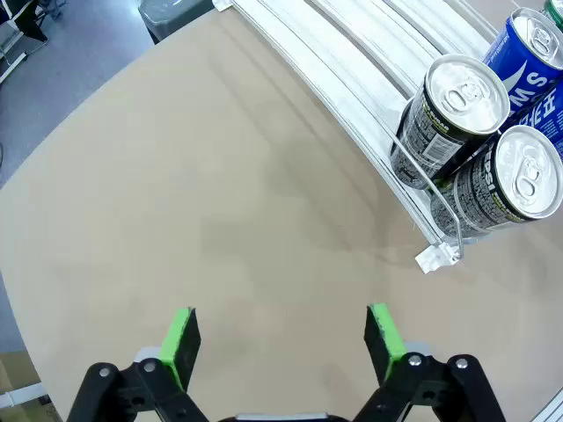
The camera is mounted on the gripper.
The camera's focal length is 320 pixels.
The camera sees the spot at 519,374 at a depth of 22 cm.
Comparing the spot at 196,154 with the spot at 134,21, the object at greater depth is the spot at 134,21.
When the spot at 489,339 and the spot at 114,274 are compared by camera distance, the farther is the spot at 114,274.
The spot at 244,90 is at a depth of 30 cm.
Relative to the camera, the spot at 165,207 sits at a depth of 29 cm.
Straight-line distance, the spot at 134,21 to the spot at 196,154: 177 cm.
